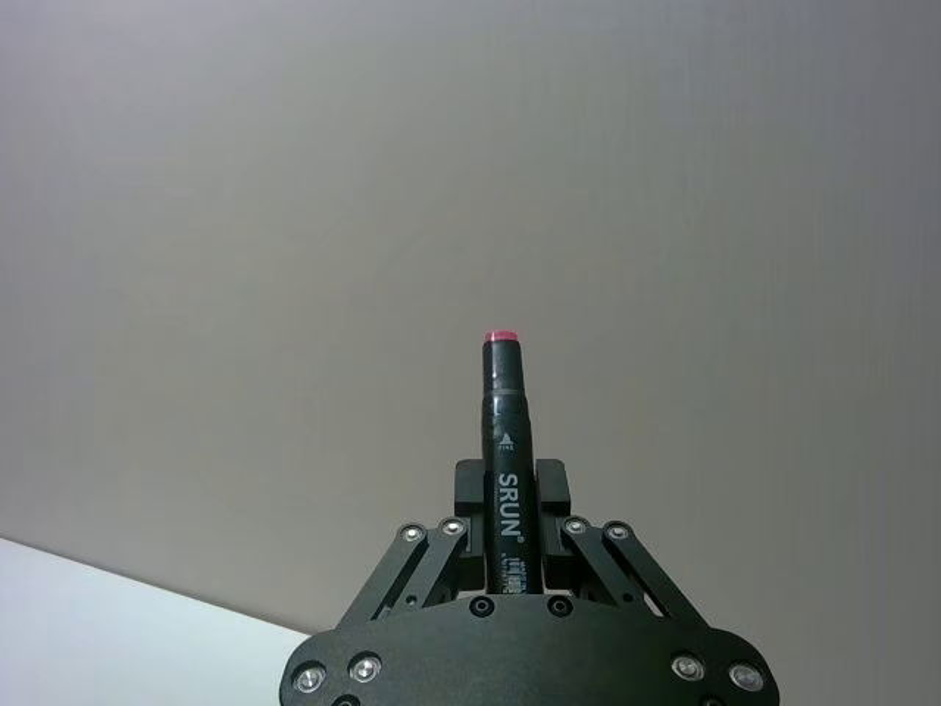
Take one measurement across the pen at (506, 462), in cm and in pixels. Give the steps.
Actual size ≈ 1.4 cm
Edge pixels: (484, 463), (532, 462)
Apparent size = sqrt((532 - 484)^2 + (463 - 462)^2) = 48 px
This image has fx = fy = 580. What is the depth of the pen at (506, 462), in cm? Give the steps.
Depth = focal length * actual size / apparent size = 580 * 1.4 / 48 = 16.9 cm
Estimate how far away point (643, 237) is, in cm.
30.5
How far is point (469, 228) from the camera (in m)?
0.351
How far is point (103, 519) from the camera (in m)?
0.559
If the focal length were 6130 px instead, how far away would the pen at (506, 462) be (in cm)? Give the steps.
Depth = focal length * actual size / apparent size = 6130 * 1.4 / 48 = 178.8 cm
